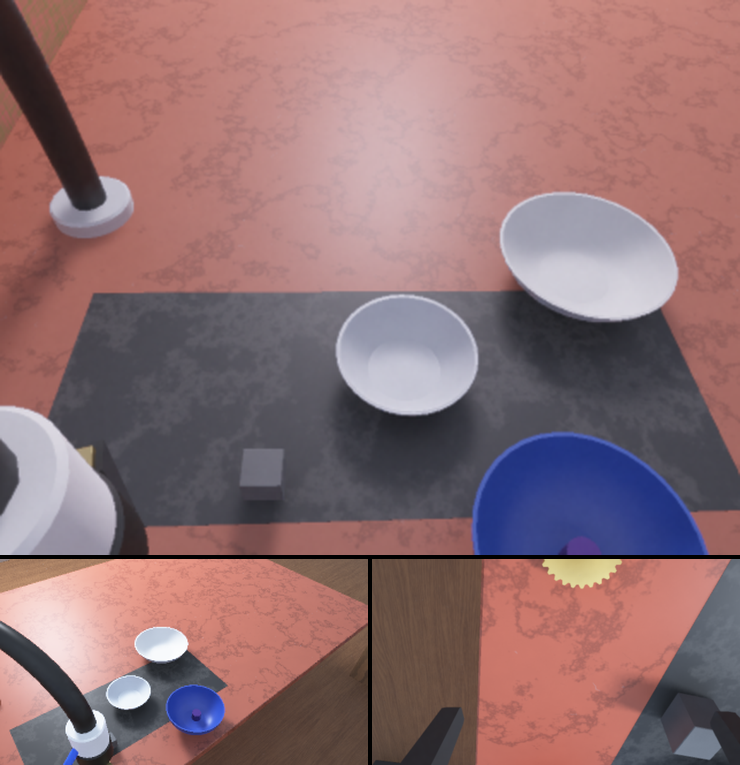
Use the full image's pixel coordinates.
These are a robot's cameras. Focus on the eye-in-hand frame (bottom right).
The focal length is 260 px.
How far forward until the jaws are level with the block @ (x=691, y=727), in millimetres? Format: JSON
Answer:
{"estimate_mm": 49}
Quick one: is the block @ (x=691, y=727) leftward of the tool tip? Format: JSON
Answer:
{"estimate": false}
